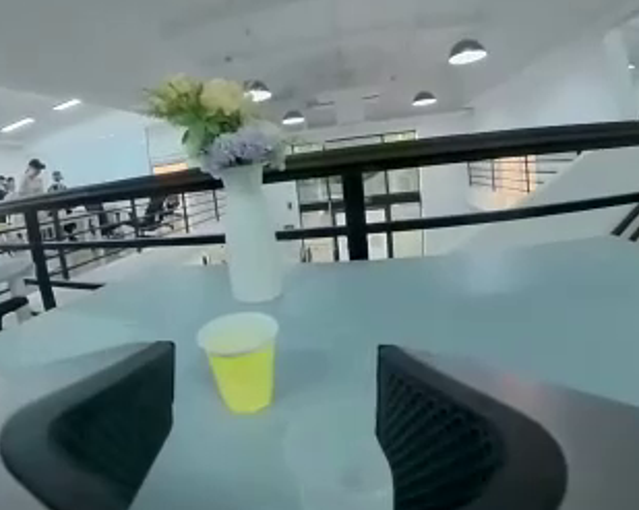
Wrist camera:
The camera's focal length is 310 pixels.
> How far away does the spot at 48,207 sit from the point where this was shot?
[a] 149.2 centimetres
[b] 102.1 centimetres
b
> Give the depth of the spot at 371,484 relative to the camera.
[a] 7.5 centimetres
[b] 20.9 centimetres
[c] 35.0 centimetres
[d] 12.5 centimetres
b
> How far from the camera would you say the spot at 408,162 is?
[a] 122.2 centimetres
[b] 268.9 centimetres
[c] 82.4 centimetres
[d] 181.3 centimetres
c
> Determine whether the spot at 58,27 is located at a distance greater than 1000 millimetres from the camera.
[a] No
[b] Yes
b
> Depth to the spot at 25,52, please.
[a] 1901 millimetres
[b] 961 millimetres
a
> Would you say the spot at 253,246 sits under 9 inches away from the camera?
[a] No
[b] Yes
a
